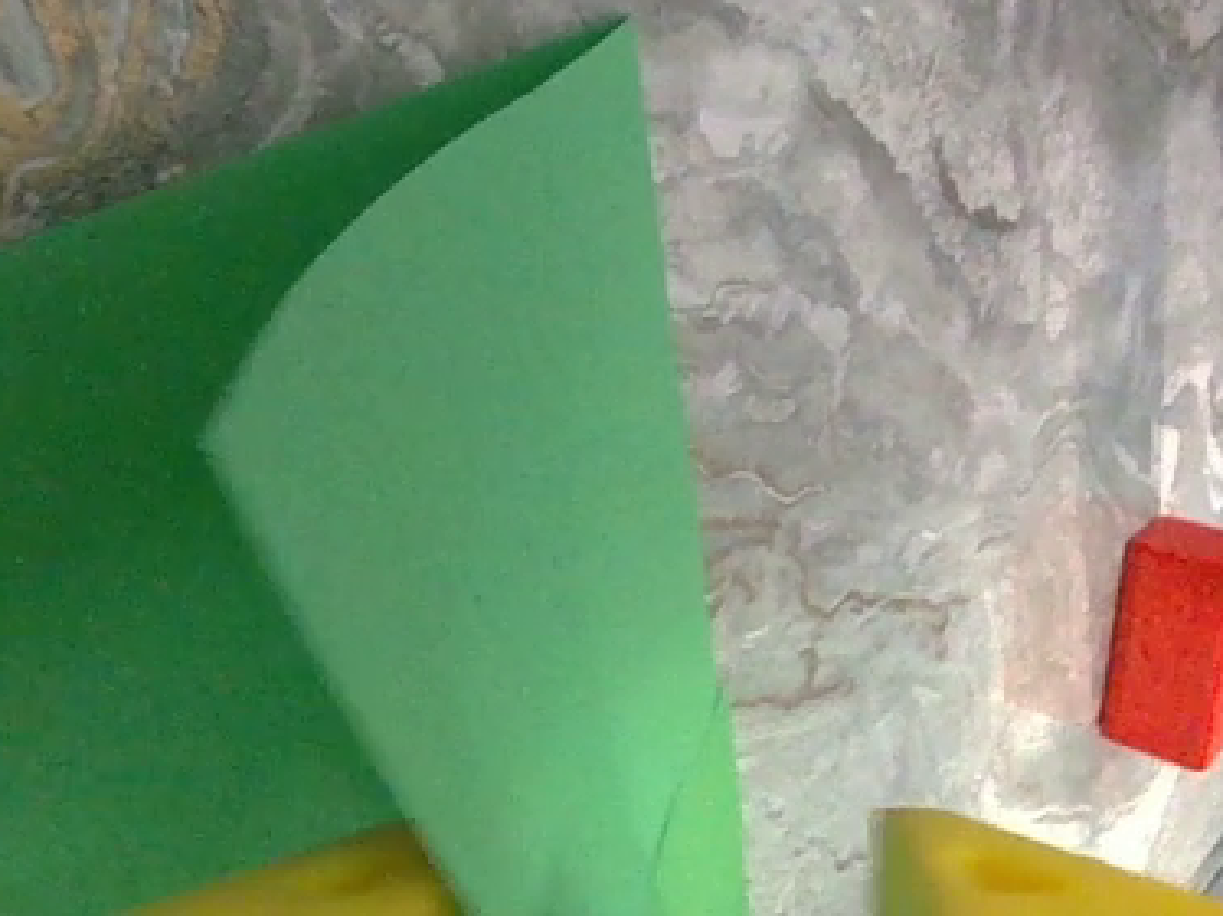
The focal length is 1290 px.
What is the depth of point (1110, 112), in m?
0.271
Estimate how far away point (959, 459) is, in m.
0.247
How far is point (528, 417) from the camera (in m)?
0.115
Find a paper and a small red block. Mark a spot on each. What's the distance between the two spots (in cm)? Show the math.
Paper: pixel (96, 708), depth: about 10.0 cm
Small red block: pixel (1195, 577), depth: about 33.7 cm
Difference in the image plane: about 18.8 cm
Depth difference = 33.7 - 10.0 = 23.7 cm
Total distance = sqrt(difference in the image plane^2 + depth difference^2) = sqrt(18.8^2 + 23.7^2) = 30.3 cm
